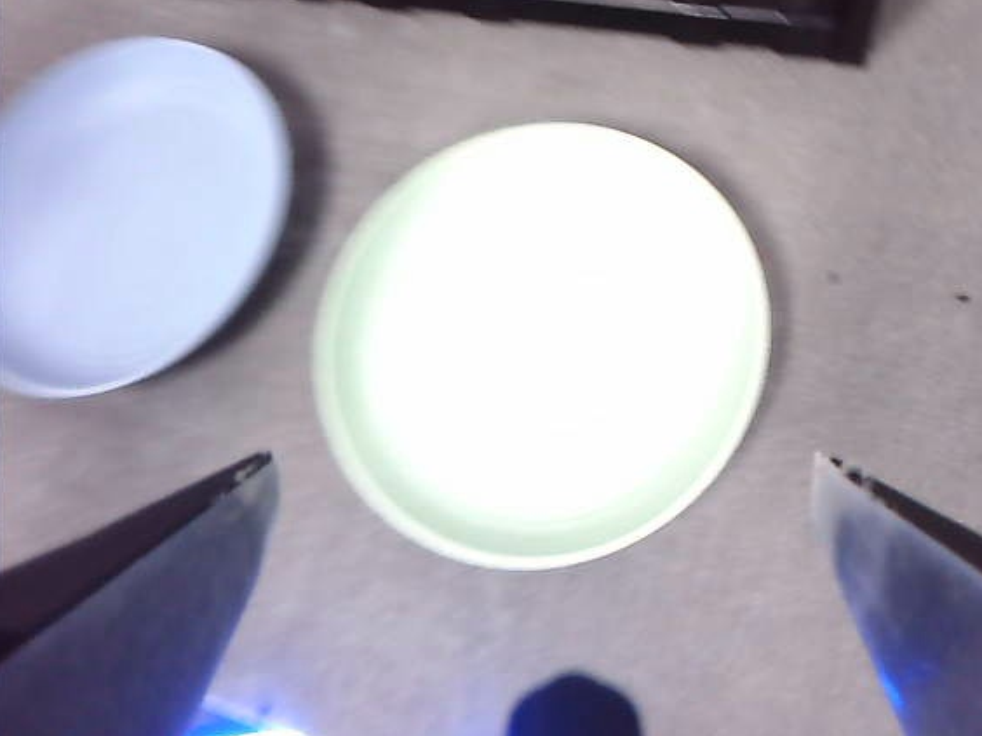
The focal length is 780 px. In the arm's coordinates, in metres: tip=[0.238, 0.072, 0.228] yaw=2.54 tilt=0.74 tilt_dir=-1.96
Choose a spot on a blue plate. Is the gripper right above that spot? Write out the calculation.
Blue plate: pixel (124, 214)
Where the gripper would land: (654, 555)
Gap right in the picture ≈ -0.281 m
Gap up in the picture ≈ 0.177 m
Picture right, in the arm's axes = (cos(yaw), sin(yaw)) = (cos(2.54), sin(2.54)) = (-0.824, 0.566)
Picture up, in the arm's axes = (-sin(yaw), cos(yaw)) = (-0.566, -0.824)
Move = gap right × picture right + gap up × picture up = -0.281 × (-0.824, 0.566) + 0.177 × (-0.566, -0.824) = (0.131, -0.305) m
Goal = tip + move = (0.238, 0.072) + (0.131, -0.305) = (0.369, -0.233) m
Length of the move = √(0.131² + (-0.305)²) = 0.332 m
Lined up (within 0.02 m)? 0.332 ≥ 0.02, so no
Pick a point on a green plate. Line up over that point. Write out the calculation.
Green plate: pixel (542, 345)
Where the gripper would land: (654, 555)
Gap right in the picture ≈ -0.049 m
Gap up in the picture ≈ 0.093 m
Picture right, in the arm's axes = (cos(yaw), sin(yaw)) = (cos(2.54), sin(2.54)) = (-0.824, 0.566)
Picture up, in the arm's axes = (-sin(yaw), cos(yaw)) = (-0.566, -0.824)
Move = gap right × picture right + gap up × picture up = -0.049 × (-0.824, 0.566) + 0.093 × (-0.566, -0.824) = (-0.012, -0.104) m
Goal = tip + move = (0.238, 0.072) + (-0.012, -0.104) = (0.226, -0.032) m
Length of the move = √((-0.012)² + (-0.104)²) = 0.105 m
Already lined up (within 0.02 m)? 0.105 ≥ 0.02, so no
